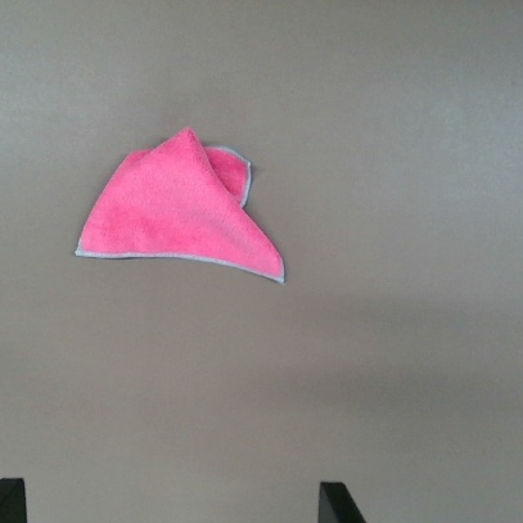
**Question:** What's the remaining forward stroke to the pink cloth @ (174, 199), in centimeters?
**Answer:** 36.1 centimetres

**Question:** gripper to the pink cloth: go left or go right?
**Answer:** left

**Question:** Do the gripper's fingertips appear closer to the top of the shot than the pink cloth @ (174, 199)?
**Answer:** no

